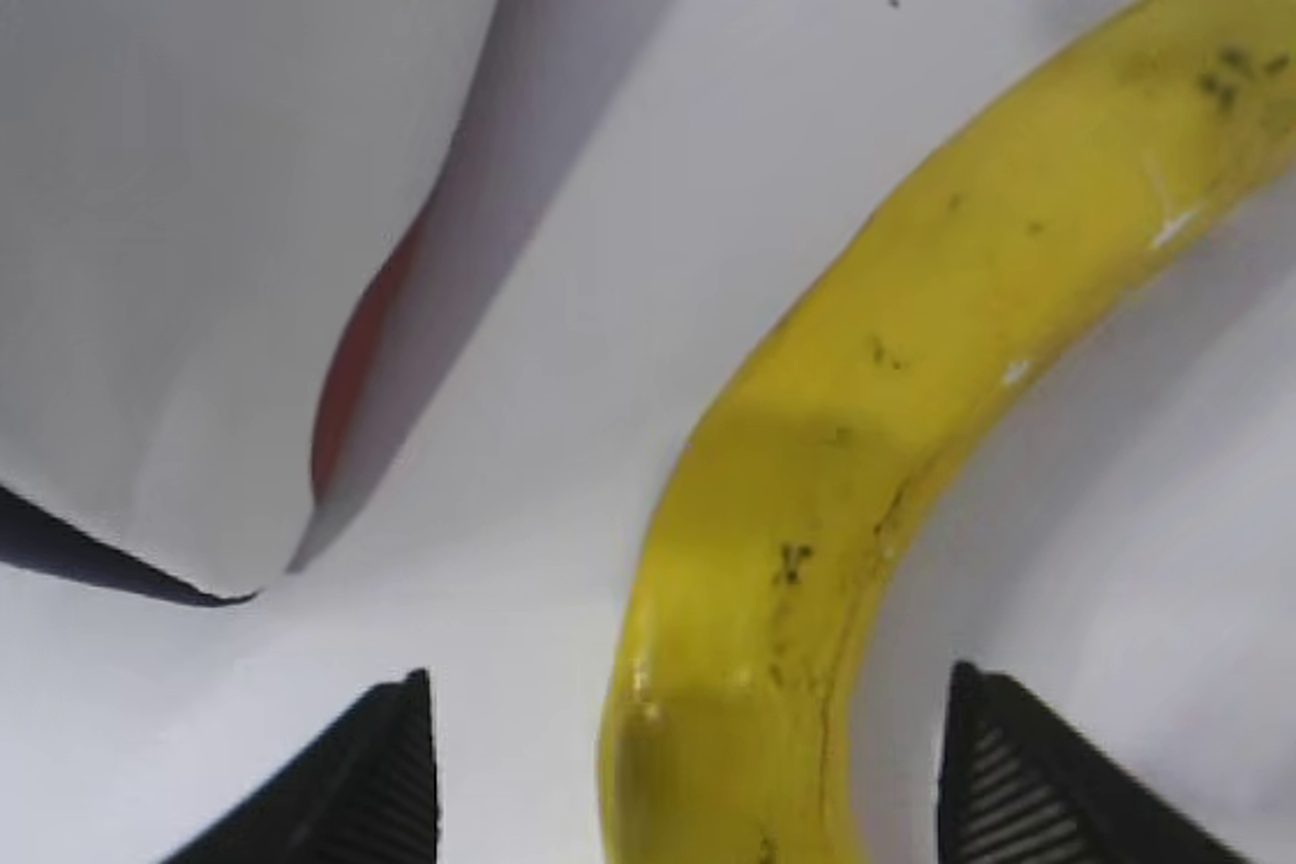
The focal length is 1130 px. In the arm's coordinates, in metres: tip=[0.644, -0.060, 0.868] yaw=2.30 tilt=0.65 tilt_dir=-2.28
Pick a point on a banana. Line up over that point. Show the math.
Banana: pixel (874, 463)
Where the gripper would land: (694, 750)
Gap right in the image ~ 0.023 m
Gap up in the image ~ 0.036 m
Image right, in the arm's axes = (cos(yaw), sin(yaw)) = (cos(2.30), sin(2.30)) = (-0.666, 0.746)
Image up, in the arm's axes = (-sin(yaw), cos(yaw)) = (-0.746, -0.666)
Move = gap right * image right + gap up * image up = 0.023 * (-0.666, 0.746) + 0.036 * (-0.746, -0.666) = (-0.042, -0.007) m
Goal = tip + move = (0.644, -0.060) + (-0.042, -0.007) = (0.602, -0.067) m
Length of the move = sqrt((-0.042)**2 + (-0.007)**2) = 0.043 m
Already lined up (within 0.02 m)? 0.043 >= 0.02, so no
